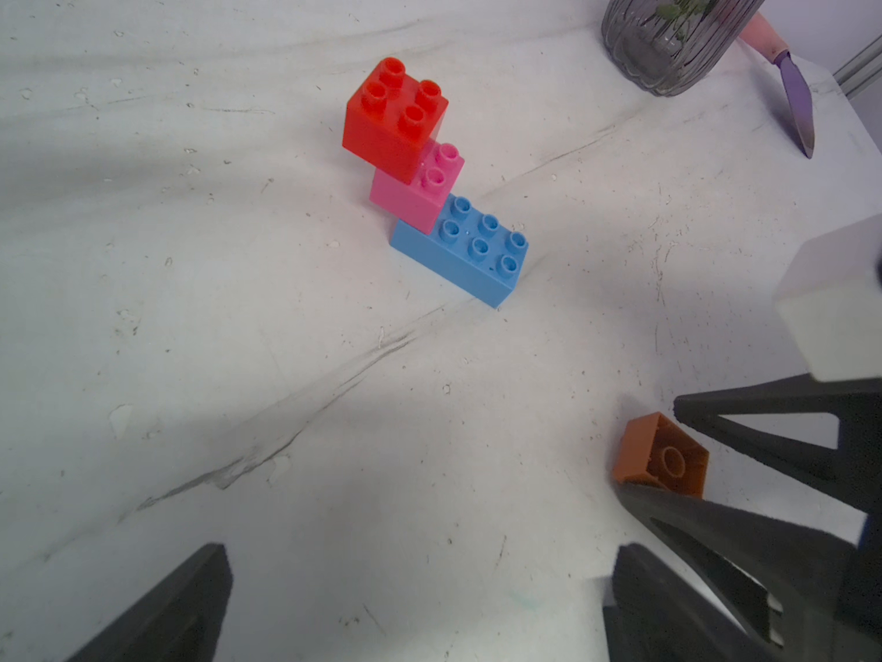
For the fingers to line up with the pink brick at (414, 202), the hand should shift 5 millimeters to the left.
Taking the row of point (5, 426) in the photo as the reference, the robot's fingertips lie below it.
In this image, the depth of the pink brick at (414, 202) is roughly 169 millimeters.
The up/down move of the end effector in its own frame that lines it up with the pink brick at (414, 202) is 63 millimeters up.
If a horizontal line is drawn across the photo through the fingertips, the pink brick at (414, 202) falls above it.
